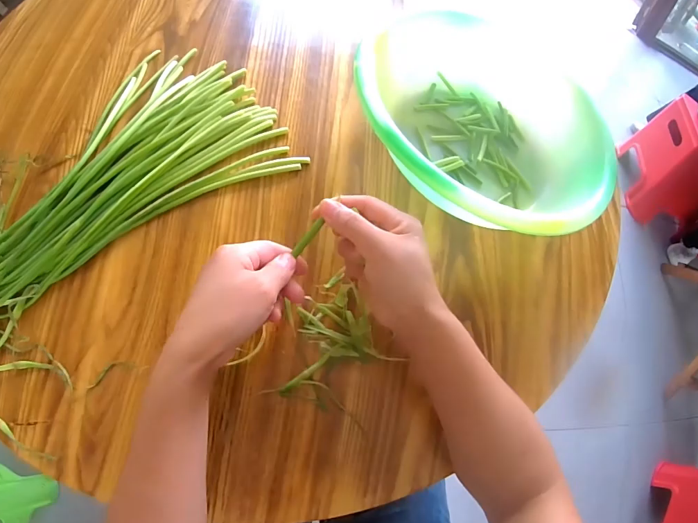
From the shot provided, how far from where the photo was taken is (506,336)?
0.405 meters

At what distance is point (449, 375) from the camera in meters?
0.318

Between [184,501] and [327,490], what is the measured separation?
12.8 cm

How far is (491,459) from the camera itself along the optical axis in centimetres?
30.2

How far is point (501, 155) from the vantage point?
47.9cm

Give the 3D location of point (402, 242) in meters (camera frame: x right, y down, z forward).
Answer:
(0.041, -0.014, 0.320)

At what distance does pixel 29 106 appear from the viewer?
0.432 meters

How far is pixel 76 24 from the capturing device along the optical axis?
0.504 meters

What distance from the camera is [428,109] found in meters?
0.489

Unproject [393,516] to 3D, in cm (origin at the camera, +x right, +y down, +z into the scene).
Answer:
(7.5, 32.4, 48.1)

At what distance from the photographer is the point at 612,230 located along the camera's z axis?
1.567 ft

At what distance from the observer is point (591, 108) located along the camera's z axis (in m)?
0.421

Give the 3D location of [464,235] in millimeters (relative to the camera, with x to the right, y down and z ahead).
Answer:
(122, -29, 434)
